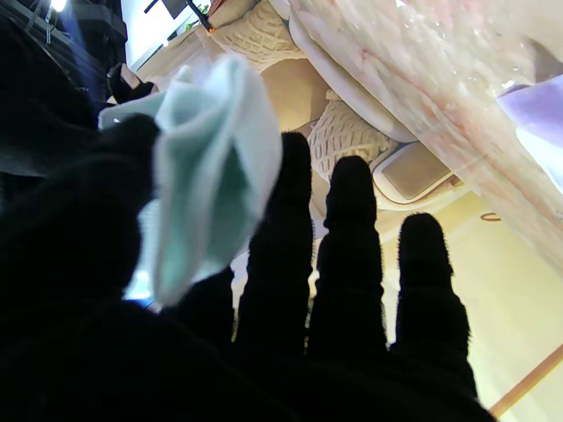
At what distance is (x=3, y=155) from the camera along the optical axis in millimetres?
93

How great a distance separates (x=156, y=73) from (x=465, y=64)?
34.11 inches

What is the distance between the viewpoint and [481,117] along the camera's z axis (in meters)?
0.298

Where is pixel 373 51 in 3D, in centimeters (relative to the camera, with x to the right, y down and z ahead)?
(12.4, -21.6, 44.3)

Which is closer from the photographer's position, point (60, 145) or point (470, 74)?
point (60, 145)

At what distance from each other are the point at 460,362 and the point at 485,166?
0.332m

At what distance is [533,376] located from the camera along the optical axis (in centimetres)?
41.9

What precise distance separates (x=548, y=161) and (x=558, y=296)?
29.9cm

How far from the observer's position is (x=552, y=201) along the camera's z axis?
287mm

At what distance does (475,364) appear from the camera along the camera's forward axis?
453mm

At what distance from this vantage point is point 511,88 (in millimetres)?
230

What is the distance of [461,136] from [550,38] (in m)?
0.212

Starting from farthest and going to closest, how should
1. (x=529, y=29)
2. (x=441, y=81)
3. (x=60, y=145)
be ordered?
(x=441, y=81) > (x=529, y=29) > (x=60, y=145)

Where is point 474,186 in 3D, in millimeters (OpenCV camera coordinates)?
(265, -34, 465)

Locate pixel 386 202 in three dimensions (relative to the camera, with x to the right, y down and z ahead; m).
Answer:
(0.187, -0.016, 0.593)

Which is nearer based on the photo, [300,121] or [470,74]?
[470,74]

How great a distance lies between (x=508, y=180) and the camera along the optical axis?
34.0 cm

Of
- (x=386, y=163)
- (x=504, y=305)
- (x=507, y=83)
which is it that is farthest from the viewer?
(x=386, y=163)

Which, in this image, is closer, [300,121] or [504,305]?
[504,305]

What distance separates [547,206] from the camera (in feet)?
0.986

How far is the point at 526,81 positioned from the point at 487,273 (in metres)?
0.352

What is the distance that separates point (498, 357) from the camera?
1.457 feet

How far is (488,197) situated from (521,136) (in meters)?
0.228
